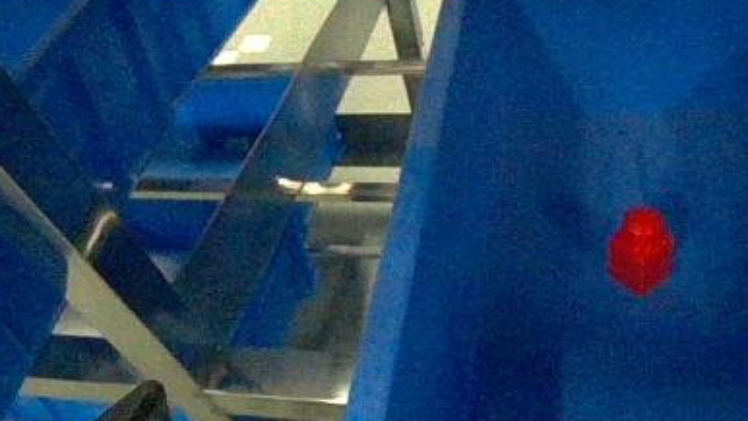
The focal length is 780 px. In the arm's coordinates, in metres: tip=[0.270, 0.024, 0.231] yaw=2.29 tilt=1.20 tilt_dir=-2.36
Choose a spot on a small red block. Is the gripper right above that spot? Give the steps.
Small red block: pixel (640, 249)
Going straight down, the gripper lands: below the image
Offset right in the image: about 0.074 m
Offset up in the image: about 0.269 m
Image right, in the arm's axes = (cos(yaw), sin(yaw)) = (cos(2.29), sin(2.29)) = (-0.659, 0.752)
Image up, in the arm's axes = (-sin(yaw), cos(yaw)) = (-0.752, -0.659)
Move = offset right * image right + offset up * image up = 0.074 * (-0.659, 0.752) + 0.269 * (-0.752, -0.659) = (-0.251, -0.122) m
Target = tip + move = (0.270, 0.024) + (-0.251, -0.122) = (0.019, -0.098) m
Distance to move = sqrt((-0.251)^2 + (-0.122)^2) = 0.279 m
Lined up (within 0.02 m)? 0.279 >= 0.02, so no
